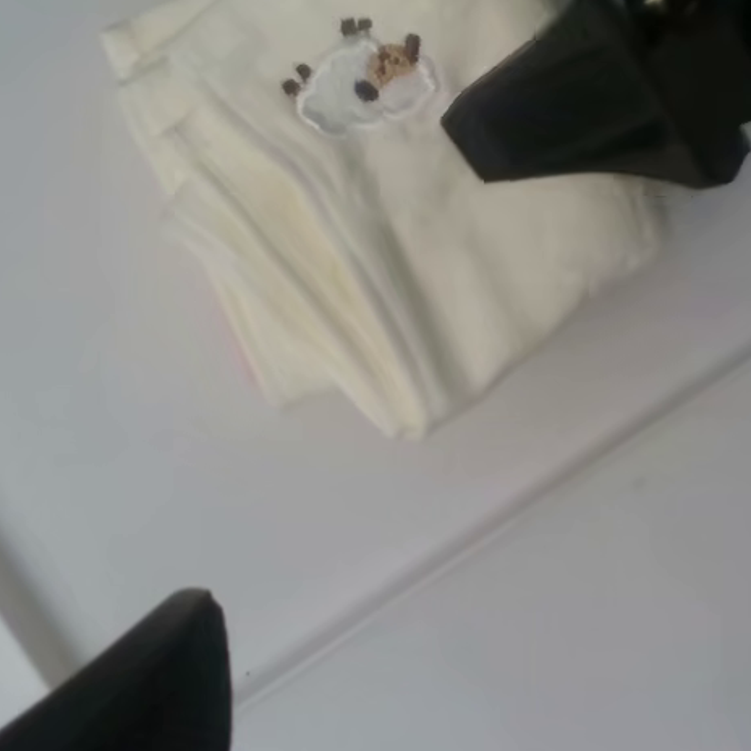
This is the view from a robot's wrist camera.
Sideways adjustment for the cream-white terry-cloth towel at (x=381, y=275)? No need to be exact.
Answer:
Approximately 33 millimetres to the left.
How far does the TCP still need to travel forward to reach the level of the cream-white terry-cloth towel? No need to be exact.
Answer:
157 millimetres along the approach axis.
